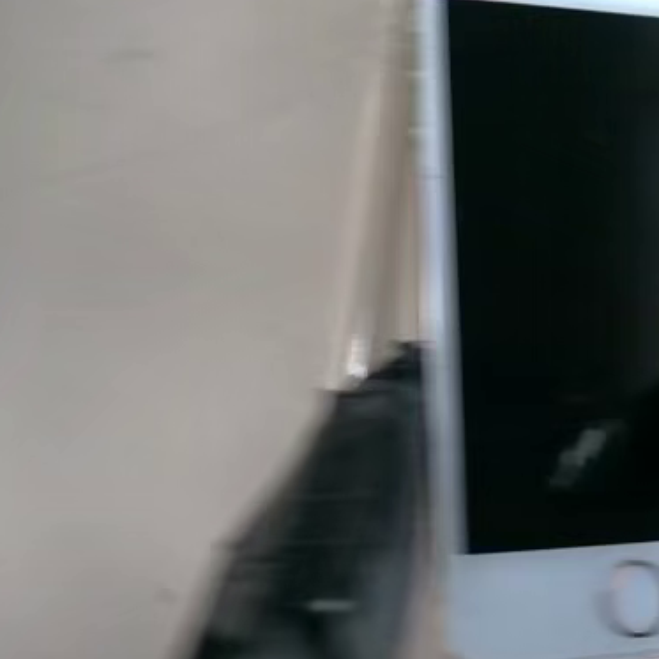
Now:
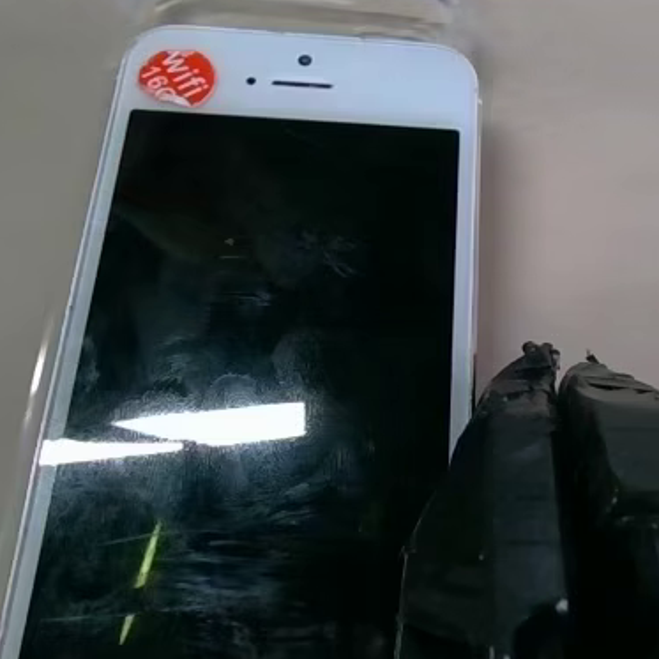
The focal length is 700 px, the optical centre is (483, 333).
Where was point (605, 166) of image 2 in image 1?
out of view
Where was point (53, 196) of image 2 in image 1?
[309, 57]
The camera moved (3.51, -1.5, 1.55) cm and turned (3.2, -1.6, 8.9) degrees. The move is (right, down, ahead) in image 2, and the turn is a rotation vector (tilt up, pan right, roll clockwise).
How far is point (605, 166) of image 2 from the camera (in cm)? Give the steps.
Same point in image 1: out of view, so can't triangulate
Depth ≈ 11.9 cm
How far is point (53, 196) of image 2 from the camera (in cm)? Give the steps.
Same point in image 1: (309, 57)
Lens distortion: small
Corrected for the turn = (309, 57) rotated by (-3.2, 1.6, -8.9) degrees = (296, 131)
Disparity in x = 296 - 53 = 243 px
Pixels from centre = 296 - 483 = -187 px
Depth = (focal length · move right - pixels from centre · move ahead) / disparity = (700 · 3.51 - (-187) · 1.55) / 243 = (2457 - (-289.85)) / 243 = 2746.85 / 243 = 11.3 cm
